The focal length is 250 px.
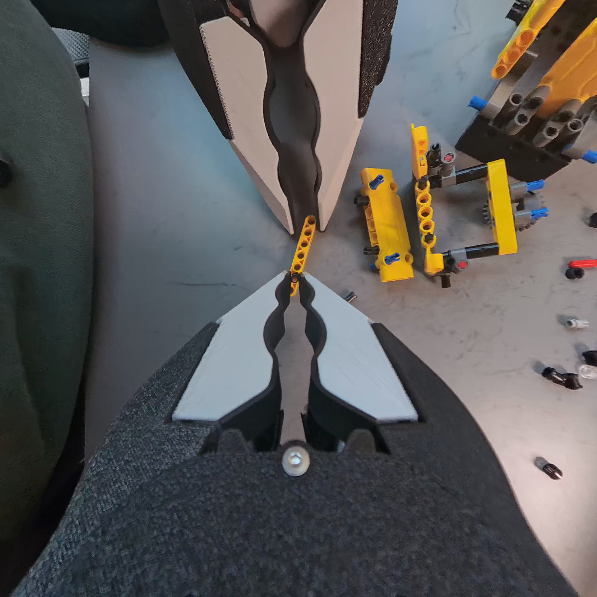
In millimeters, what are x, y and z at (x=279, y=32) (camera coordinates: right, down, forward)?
(-9, -130, 122)

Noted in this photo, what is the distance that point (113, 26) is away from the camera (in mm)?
184

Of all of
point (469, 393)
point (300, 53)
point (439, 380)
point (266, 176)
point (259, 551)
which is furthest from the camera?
point (469, 393)

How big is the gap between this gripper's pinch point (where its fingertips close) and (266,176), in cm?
5.8

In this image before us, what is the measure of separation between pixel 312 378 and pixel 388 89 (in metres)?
0.208

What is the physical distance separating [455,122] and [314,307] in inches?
6.81

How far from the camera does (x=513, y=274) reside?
161mm

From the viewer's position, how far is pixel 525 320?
159mm

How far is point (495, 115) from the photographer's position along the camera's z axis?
0.453ft

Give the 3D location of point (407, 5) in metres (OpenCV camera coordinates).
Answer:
(0.078, -0.210, 0.179)

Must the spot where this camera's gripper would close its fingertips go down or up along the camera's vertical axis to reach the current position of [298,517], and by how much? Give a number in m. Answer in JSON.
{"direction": "down", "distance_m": 0.053}

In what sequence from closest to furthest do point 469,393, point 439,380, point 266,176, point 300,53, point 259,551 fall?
point 259,551 < point 439,380 < point 300,53 < point 266,176 < point 469,393

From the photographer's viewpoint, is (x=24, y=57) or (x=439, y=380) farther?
(x=24, y=57)

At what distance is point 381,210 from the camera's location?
0.157m

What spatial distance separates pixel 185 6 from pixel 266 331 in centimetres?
13.2

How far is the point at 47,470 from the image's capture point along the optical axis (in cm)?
16.8

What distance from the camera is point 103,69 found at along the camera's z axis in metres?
0.195

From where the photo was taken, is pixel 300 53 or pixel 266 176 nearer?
pixel 300 53

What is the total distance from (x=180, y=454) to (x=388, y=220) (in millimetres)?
156

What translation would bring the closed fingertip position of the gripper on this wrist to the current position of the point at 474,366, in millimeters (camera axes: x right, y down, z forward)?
(112, 57, 7)

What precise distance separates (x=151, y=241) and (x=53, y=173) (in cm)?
6.6

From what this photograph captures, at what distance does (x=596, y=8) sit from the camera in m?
0.141

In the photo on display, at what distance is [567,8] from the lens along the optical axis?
144 mm

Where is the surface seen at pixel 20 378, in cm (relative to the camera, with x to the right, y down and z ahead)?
(-16.1, 4.6, 14.5)

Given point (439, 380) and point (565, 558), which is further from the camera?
point (565, 558)

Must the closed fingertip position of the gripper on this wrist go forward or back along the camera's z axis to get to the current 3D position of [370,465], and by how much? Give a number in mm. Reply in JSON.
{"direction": "back", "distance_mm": 102}

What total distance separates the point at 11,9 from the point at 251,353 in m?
0.254
